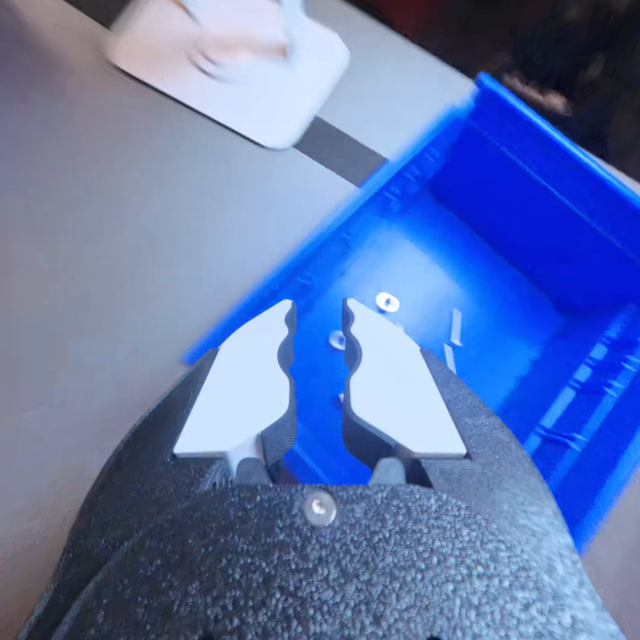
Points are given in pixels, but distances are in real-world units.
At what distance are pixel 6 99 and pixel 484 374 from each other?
55.6 cm

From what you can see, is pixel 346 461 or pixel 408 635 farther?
pixel 346 461

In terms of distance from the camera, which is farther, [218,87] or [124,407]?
[218,87]

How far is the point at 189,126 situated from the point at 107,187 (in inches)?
4.15

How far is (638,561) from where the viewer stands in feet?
0.757

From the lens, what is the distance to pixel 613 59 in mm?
1147

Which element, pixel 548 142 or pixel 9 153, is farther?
pixel 9 153

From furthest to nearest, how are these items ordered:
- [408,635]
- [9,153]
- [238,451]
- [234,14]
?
[234,14] > [9,153] > [238,451] > [408,635]

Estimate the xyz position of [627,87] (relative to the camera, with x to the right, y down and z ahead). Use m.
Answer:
(1.300, -0.981, 1.135)

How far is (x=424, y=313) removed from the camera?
0.856 feet

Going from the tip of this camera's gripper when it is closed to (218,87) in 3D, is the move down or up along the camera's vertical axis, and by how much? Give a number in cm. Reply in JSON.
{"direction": "up", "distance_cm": 24.1}

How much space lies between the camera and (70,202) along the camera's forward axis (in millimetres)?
265

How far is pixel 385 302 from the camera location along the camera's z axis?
10.17 inches

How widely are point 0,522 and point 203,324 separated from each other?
0.222m

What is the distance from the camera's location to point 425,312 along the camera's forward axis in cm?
26.1

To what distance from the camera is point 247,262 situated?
0.868 ft

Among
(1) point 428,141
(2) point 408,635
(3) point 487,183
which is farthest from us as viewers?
(3) point 487,183

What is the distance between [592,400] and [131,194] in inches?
16.78

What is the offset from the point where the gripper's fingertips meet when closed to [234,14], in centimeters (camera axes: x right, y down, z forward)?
(-9.4, -32.9, 15.2)

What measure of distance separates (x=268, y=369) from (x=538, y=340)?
0.288 metres

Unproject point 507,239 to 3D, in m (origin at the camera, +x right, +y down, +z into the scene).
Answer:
(0.179, -0.077, 0.257)

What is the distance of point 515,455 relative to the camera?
0.204ft

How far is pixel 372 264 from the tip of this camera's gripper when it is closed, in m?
0.142

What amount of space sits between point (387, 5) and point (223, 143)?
1557 millimetres

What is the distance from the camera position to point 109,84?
286mm

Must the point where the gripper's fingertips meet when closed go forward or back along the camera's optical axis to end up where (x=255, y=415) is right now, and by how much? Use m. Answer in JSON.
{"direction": "back", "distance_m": 0.073}

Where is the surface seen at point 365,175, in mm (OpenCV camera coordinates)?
(48, -153, 285)
